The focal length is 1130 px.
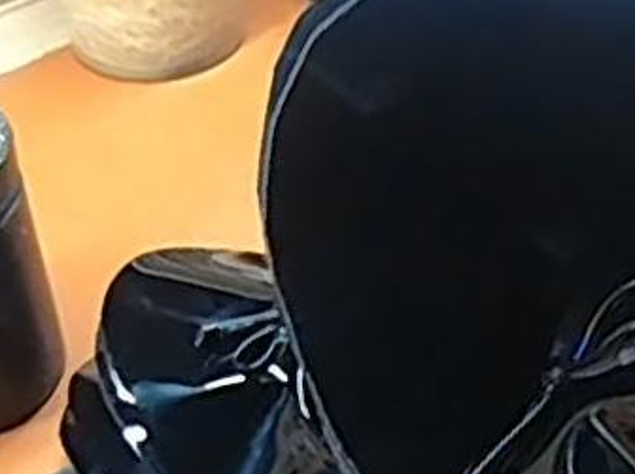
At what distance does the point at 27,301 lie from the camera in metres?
0.537

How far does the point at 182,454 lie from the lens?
0.474 m

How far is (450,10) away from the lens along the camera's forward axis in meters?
0.290

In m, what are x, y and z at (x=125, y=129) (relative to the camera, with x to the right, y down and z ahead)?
(-0.133, -0.075, 0.783)

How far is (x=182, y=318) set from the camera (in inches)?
19.01

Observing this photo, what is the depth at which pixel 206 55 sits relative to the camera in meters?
0.803

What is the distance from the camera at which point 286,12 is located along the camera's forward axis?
0.859 metres

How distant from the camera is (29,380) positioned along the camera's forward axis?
561 mm

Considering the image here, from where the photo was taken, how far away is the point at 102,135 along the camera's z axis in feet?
2.549

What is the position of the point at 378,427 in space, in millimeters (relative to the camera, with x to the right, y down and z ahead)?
(17, 53, 318)

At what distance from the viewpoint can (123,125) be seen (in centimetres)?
78.3

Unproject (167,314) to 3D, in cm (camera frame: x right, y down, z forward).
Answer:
(-6.4, 3.3, 48.4)
